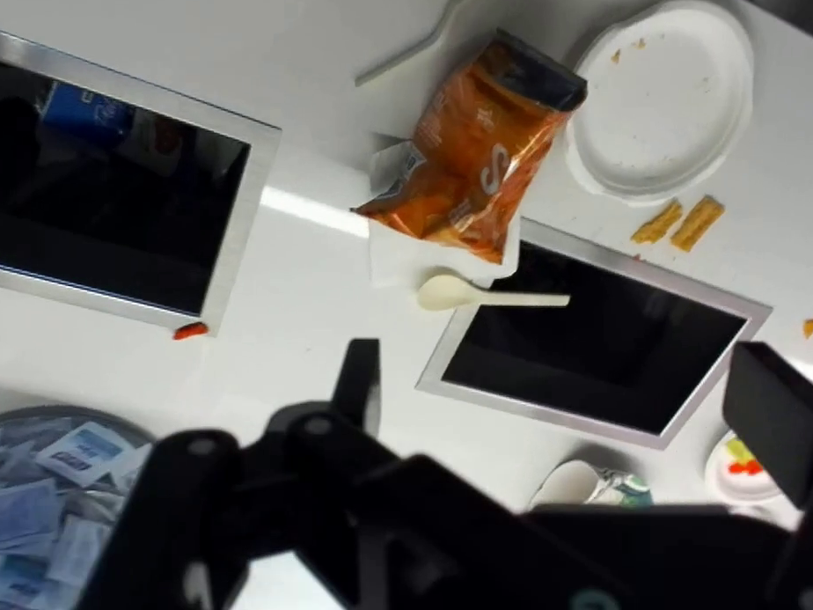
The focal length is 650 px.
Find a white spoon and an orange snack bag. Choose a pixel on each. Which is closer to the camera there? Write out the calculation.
White spoon: pixel (446, 291), depth ≈ 54.2 cm
Orange snack bag: pixel (505, 102), depth ≈ 39.4 cm
Compare the depths: 39.4 < 54.2
Closer to the camera: orange snack bag
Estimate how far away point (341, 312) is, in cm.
54.1
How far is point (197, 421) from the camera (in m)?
0.577
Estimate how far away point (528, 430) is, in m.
0.637
